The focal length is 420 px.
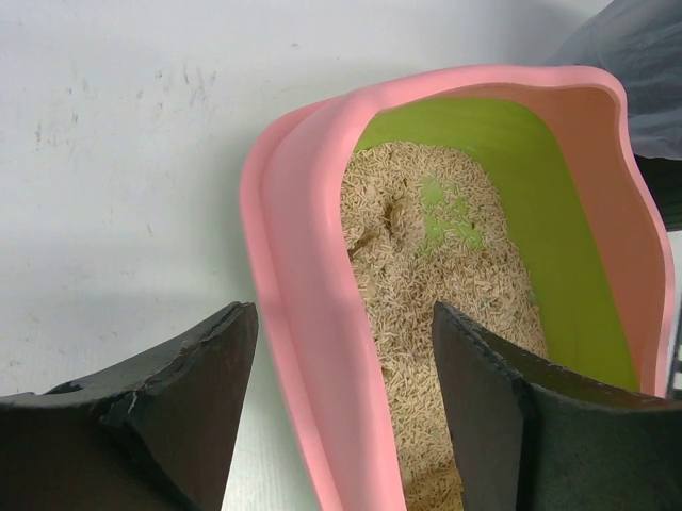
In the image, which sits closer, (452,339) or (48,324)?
(452,339)

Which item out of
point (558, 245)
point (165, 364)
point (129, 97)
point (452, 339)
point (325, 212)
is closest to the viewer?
point (165, 364)

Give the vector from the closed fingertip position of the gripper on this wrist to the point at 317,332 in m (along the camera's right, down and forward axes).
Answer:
(-0.013, 0.019, 0.066)

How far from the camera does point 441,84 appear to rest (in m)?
0.231

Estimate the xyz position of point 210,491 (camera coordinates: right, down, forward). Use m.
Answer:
(-0.032, 0.057, 0.103)

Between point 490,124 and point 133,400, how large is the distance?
0.346 metres

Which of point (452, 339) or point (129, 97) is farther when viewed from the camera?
point (129, 97)

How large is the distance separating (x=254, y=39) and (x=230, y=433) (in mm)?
332

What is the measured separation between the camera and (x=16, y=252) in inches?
10.68

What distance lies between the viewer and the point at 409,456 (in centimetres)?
32.6

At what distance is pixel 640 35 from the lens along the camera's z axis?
0.991 feet

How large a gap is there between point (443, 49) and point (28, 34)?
35.3cm

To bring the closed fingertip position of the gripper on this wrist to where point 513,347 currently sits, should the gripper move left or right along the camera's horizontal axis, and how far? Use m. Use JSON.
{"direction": "right", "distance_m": 0.040}

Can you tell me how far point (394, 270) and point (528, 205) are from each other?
14.2cm

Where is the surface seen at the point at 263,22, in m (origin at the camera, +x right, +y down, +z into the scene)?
(-0.067, -0.204, 0.356)

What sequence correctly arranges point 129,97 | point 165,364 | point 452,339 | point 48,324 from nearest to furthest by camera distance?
point 165,364 < point 452,339 < point 48,324 < point 129,97

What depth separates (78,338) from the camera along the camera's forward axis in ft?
0.906

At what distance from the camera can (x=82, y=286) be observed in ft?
0.922

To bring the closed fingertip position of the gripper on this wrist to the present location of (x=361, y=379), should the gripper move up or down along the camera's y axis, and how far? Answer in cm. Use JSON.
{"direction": "down", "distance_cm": 3.8}

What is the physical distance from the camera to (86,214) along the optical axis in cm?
28.9

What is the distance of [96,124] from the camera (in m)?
0.299

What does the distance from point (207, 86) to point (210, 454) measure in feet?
0.997

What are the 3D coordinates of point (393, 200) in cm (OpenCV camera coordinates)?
(4.6, -5.1, 36.4)

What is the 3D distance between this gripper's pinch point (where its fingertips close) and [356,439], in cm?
9.2

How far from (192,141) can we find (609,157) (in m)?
0.305

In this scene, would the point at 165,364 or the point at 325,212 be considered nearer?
the point at 165,364

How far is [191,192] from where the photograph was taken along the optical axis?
1.033 feet
